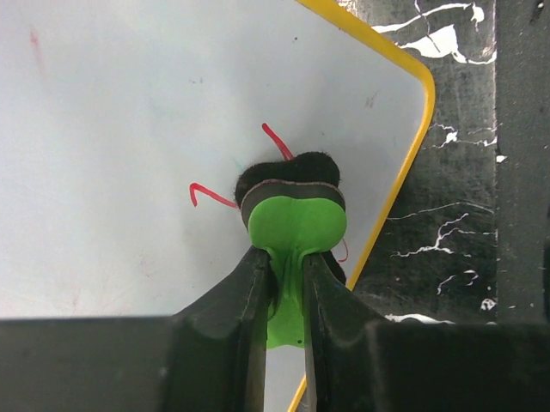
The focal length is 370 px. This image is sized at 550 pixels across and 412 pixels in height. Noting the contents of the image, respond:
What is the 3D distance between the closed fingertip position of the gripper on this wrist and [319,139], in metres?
0.054

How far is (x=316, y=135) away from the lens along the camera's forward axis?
16.5 cm

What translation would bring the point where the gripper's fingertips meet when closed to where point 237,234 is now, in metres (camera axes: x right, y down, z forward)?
(-0.021, -0.006, 0.020)

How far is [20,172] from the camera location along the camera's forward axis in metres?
0.142

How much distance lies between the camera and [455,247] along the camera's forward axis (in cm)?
19.0

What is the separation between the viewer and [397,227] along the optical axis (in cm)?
20.0

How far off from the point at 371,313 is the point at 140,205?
11.2cm

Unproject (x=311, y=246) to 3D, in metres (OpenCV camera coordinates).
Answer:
(0.012, 0.014, 0.123)

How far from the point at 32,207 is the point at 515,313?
0.231 meters

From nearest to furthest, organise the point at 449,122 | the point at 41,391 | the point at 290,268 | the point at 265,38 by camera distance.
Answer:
1. the point at 41,391
2. the point at 290,268
3. the point at 265,38
4. the point at 449,122

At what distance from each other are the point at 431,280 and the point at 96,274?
0.544 ft

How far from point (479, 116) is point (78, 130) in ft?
0.580

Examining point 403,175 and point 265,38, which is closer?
point 265,38

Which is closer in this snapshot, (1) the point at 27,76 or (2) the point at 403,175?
(1) the point at 27,76

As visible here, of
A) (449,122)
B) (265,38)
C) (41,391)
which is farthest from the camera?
(449,122)

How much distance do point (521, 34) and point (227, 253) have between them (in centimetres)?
16.7

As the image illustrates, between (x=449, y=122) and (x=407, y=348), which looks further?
(x=449, y=122)

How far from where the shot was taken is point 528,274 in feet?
0.600

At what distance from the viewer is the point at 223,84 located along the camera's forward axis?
0.493 feet

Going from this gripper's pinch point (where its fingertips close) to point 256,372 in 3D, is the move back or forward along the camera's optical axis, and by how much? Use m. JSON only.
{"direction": "back", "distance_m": 0.063}

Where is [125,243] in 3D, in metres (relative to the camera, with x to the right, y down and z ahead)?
(-0.063, 0.016, 0.159)

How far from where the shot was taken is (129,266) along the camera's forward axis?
162mm

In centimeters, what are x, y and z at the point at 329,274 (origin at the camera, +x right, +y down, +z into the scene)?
(1.6, 2.0, 11.0)

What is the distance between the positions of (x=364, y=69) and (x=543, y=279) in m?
0.138

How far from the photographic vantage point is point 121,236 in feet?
0.517

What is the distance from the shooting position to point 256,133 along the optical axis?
15.9cm

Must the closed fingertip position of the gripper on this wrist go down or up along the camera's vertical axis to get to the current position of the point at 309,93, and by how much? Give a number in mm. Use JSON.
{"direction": "up", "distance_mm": 68}
